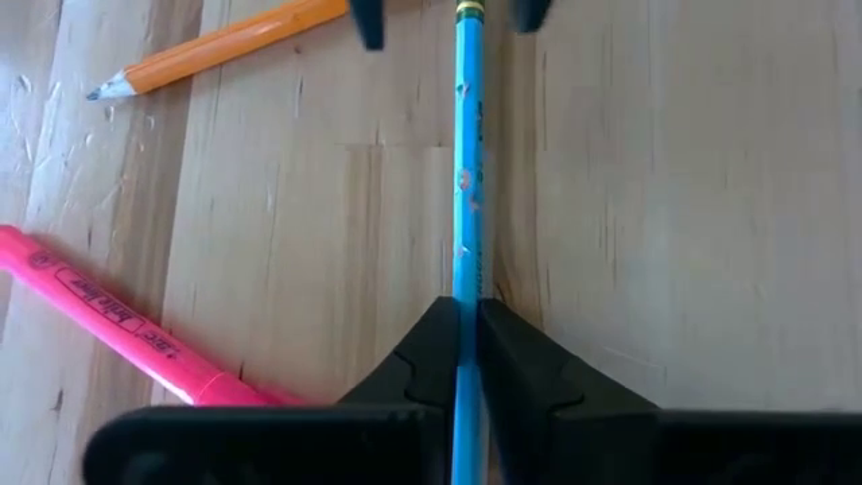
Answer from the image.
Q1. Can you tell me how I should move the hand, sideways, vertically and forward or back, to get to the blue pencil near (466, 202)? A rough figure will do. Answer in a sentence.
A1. Travel 0 cm left, 3 cm up and 0 cm back.

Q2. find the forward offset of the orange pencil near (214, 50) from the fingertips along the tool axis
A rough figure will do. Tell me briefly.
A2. Roughly 2 cm ahead of the tips.

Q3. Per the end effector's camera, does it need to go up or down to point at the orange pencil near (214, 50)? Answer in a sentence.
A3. I'd say up.

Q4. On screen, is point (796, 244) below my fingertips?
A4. Nope.

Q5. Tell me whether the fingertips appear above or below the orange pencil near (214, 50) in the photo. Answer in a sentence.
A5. The fingertips appear below the orange pencil near (214, 50) in the photo.

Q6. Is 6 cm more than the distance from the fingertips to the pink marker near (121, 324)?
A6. Nope

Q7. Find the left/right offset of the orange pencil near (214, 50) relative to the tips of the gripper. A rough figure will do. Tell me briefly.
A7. 6 cm left, approximately.

